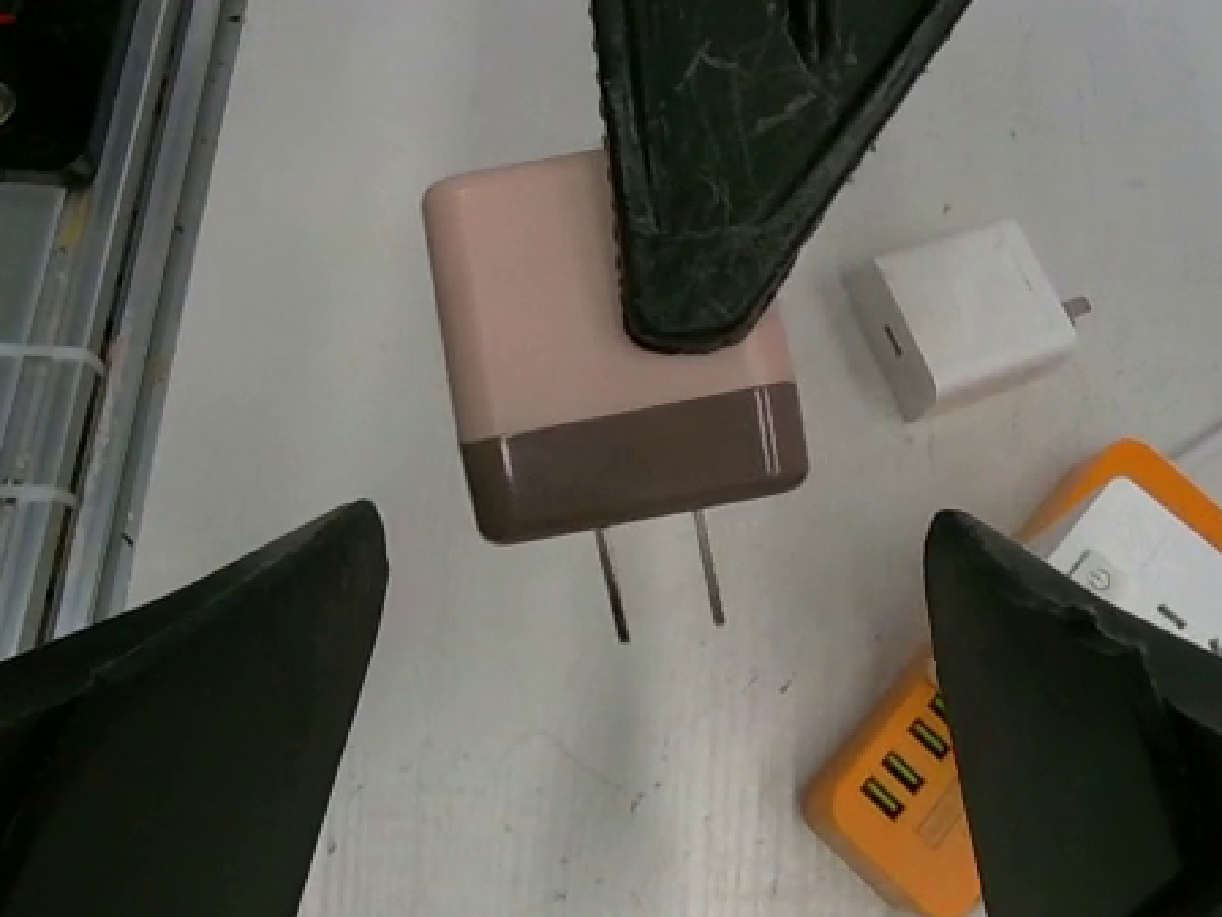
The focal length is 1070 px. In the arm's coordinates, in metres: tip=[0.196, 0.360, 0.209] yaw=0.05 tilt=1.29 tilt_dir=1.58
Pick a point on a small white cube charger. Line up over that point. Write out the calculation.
Small white cube charger: at (964, 319)
Going straight down, the gripper lands at: (652, 534)
Error right in the picture ≈ 0.116 m
Error up in the picture ≈ 0.123 m
Picture right, in the arm's axes = (cos(yaw), sin(yaw)) = (cos(0.05), sin(0.05)) = (0.999, 0.050)
Picture up, in the arm's axes = (-sin(yaw), cos(yaw)) = (-0.050, 0.999)
Move = error right × picture right + error up × picture up = 0.116 × (0.999, 0.050) + 0.123 × (-0.050, 0.999) = (0.110, 0.129) m
Target = tip + move = (0.196, 0.360) + (0.110, 0.129) = (0.306, 0.489) m
Length of the move = √(0.110² + 0.129²) = 0.170 m
Lined up before moving (within 0.02 m)? 0.170 ≥ 0.02, so no
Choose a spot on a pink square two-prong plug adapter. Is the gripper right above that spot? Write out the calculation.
Pink square two-prong plug adapter: at (556, 333)
Going straight down, the gripper lands at: (652, 534)
Error right in the picture ≈ -0.015 m
Error up in the picture ≈ 0.015 m
Picture right, in the arm's axes = (cos(yaw), sin(yaw)) = (cos(0.05), sin(0.05)) = (0.999, 0.050)
Picture up, in the arm's axes = (-sin(yaw), cos(yaw)) = (-0.050, 0.999)
Move = error right × picture right + error up × picture up = -0.015 × (0.999, 0.050) + 0.015 × (-0.050, 0.999) = (-0.016, 0.014) m
Target = tip + move = (0.196, 0.360) + (-0.016, 0.014) = (0.180, 0.374) m
Length of the move = √((-0.016)² + 0.014²) = 0.021 m
Lined up (within 0.02 m)? 0.021 ≥ 0.02, so no
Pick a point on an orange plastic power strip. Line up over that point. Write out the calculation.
Orange plastic power strip: at (904, 795)
Going straight down, the gripper lands at: (652, 534)
Error right in the picture ≈ 0.089 m
Error up in the picture ≈ -0.024 m
Picture right, in the arm's axes = (cos(yaw), sin(yaw)) = (cos(0.05), sin(0.05)) = (0.999, 0.050)
Picture up, in the arm's axes = (-sin(yaw), cos(yaw)) = (-0.050, 0.999)
Move = error right × picture right + error up × picture up = 0.089 × (0.999, 0.050) + (-0.024) × (-0.050, 0.999) = (0.090, -0.020) m
Target = tip + move = (0.196, 0.360) + (0.090, -0.020) = (0.286, 0.340) m
Length of the move = √(0.090² + (-0.020)²) = 0.092 m
Lined up before moving (within 0.02 m)? 0.092 ≥ 0.02, so no
